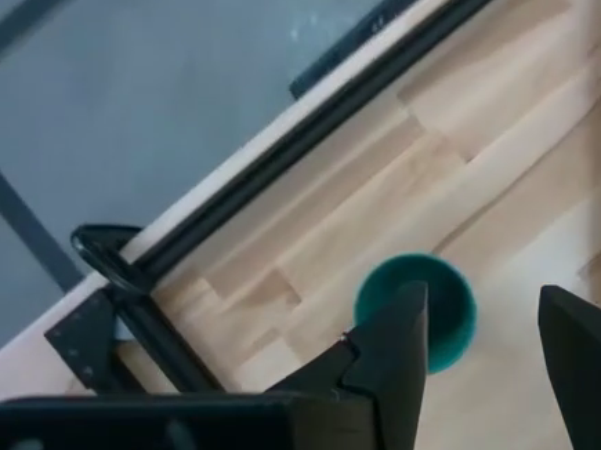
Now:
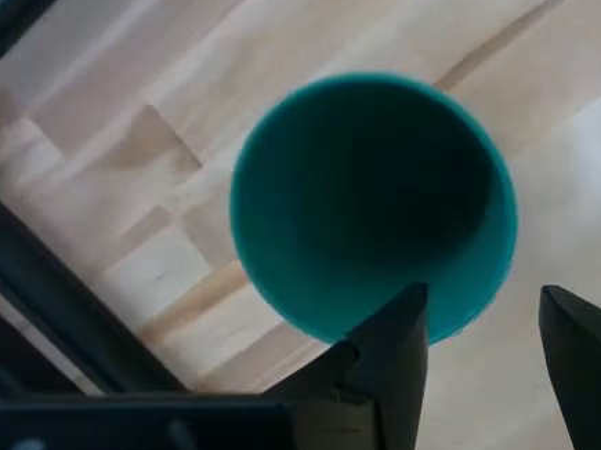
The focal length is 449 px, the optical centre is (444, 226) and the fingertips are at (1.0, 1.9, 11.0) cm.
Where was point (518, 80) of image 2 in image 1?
[479, 244]
